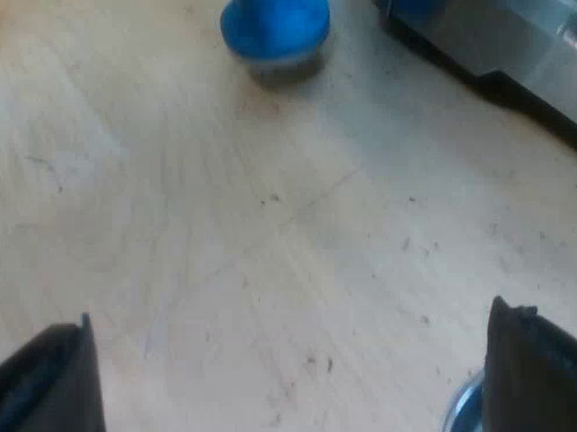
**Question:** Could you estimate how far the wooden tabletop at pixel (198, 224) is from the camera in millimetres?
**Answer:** 297 mm

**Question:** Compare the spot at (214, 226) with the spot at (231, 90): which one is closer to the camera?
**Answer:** the spot at (214, 226)

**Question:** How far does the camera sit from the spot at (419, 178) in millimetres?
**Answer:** 288 mm

